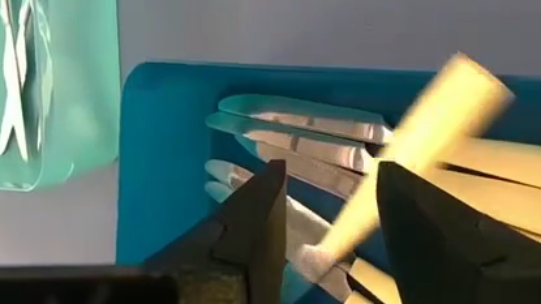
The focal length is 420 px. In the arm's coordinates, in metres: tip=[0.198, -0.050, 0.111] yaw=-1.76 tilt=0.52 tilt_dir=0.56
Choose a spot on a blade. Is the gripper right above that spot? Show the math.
Blade: at (344, 121)
Going straight down, the gripper lands at: (399, 145)
Error right in the image: about -0.026 m
Error up in the image: about 0.012 m
Image right, in the arm's axes = (cos(yaw), sin(yaw)) = (cos(-1.76), sin(-1.76)) = (-0.188, -0.982)
Image up, in the arm's axes = (-sin(yaw), cos(yaw)) = (0.982, -0.188)
Move = error right * image right + error up * image up = -0.026 * (-0.188, -0.982) + 0.012 * (0.982, -0.188) = (0.017, 0.023) m
New position = tip + move = (0.198, -0.050) + (0.017, 0.023) = (0.215, -0.027) m
Length of the move = sqrt(0.017^2 + 0.023^2) = 0.029 m
Lined up (within 0.02 m)? 0.029 >= 0.02, so no
